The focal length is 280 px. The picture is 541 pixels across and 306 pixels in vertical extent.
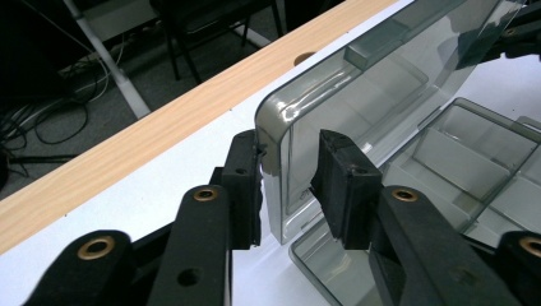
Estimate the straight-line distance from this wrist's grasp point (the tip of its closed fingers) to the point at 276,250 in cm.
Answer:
13.3

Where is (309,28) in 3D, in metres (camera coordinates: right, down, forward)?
(0.063, -0.204, 0.451)

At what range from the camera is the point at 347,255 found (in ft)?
0.686

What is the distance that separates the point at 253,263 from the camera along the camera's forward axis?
21.7 centimetres

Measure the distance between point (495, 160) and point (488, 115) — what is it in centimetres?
4.4

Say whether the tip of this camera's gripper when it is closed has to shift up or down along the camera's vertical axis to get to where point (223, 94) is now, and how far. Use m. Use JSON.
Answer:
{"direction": "up", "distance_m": 0.082}

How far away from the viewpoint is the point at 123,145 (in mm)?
347

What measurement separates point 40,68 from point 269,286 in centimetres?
142.8

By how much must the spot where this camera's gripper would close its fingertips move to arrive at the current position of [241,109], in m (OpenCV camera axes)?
(-0.044, -0.054, 0.214)

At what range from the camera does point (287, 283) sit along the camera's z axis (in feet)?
0.671

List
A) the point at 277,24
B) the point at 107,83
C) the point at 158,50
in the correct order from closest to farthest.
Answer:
the point at 277,24 → the point at 107,83 → the point at 158,50

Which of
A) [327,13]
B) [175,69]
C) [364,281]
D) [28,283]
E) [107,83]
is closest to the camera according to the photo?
[364,281]

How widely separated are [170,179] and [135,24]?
1.400m

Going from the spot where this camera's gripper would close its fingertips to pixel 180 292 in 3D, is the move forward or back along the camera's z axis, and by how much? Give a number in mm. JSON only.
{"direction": "back", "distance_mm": 65}

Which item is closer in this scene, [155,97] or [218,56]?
[155,97]

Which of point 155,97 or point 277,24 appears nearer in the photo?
point 277,24

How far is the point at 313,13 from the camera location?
124.6cm

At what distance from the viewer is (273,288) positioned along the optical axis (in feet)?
0.669

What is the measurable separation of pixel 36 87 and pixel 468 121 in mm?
1554

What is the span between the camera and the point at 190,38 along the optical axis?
98.2 centimetres

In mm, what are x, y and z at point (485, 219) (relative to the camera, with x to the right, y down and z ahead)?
(167, 52, 213)

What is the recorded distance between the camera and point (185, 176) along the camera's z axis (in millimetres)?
278

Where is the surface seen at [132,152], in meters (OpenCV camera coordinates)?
(-0.170, -0.001, 0.338)

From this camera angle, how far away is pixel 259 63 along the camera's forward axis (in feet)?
1.355

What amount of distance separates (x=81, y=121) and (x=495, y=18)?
161.9cm

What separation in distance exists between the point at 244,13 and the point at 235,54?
546 mm

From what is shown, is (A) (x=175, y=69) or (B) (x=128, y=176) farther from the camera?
(A) (x=175, y=69)
